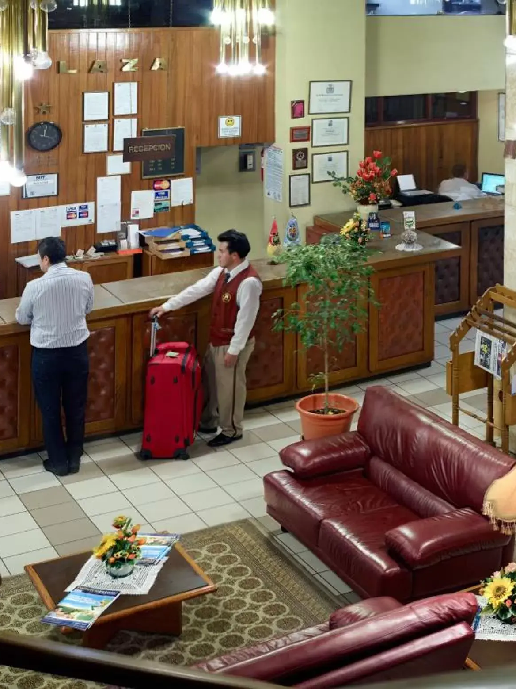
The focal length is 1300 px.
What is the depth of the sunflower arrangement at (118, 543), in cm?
664.1
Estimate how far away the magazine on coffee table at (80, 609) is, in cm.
639.5
